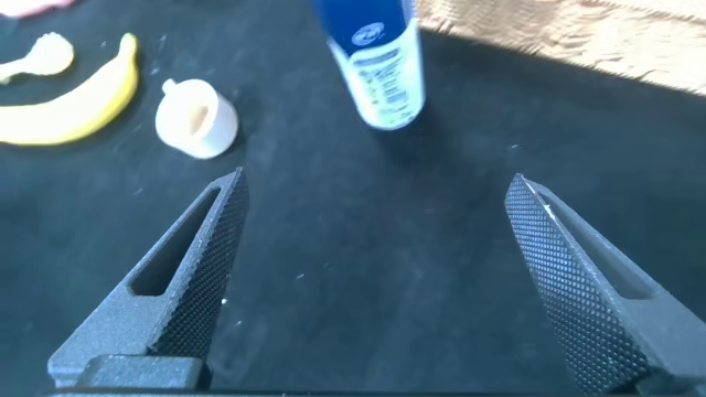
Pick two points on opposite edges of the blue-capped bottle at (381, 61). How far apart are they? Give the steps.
Physical size ≈ 4.9 cm
Opposite edges: (339, 67), (420, 56)
Apparent size = sqrt((420 - 339)^2 + (67 - 56)^2) = 82 px
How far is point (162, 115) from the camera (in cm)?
29.1
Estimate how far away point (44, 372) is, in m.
0.31
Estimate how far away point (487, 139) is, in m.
0.26
